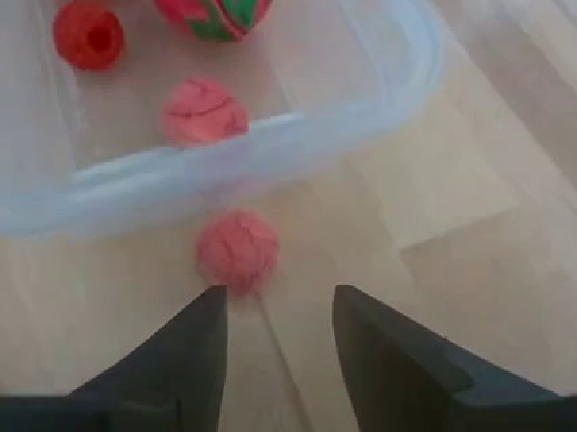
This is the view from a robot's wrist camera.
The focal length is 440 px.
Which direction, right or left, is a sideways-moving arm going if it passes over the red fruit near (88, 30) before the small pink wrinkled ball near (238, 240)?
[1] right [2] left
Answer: [1]
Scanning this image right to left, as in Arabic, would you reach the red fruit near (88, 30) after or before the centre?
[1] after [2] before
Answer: [1]
